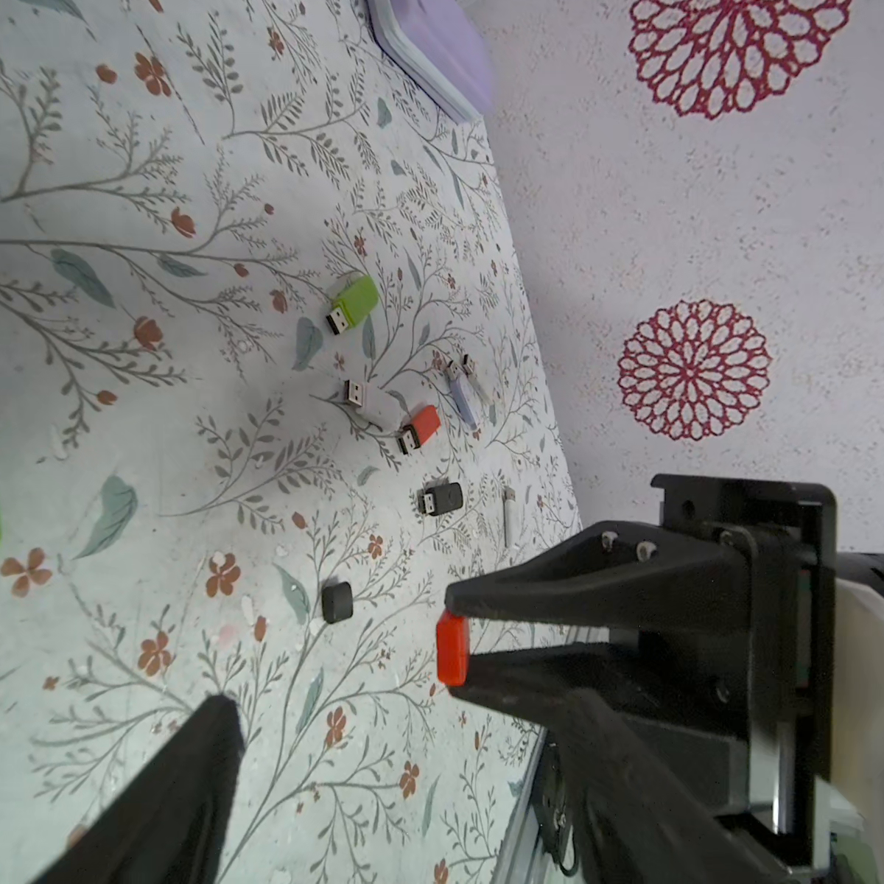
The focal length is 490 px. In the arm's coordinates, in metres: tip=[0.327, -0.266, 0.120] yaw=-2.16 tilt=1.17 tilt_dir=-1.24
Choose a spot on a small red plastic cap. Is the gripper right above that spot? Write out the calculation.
Small red plastic cap: pixel (450, 661)
Going straight down, the gripper lands at: (110, 685)
Error right in the picture ≈ 0.052 m
Error up in the picture ≈ 0.007 m
Picture right, in the arm's axes = (cos(yaw), sin(yaw)) = (cos(-2.16), sin(-2.16)) = (-0.556, -0.831)
Picture up, in the arm's axes = (-sin(yaw), cos(yaw)) = (0.831, -0.556)
Move = error right · picture right + error up · picture up = 0.052 · (-0.556, -0.831) + 0.007 · (0.831, -0.556) = (-0.023, -0.047) m
Target = tip + move = (0.327, -0.266) + (-0.023, -0.047) = (0.304, -0.313) m
Length of the move = √((-0.023)² + (-0.047)²) = 0.052 m
Lined up (within 0.02 m)? 0.052 ≥ 0.02, so no
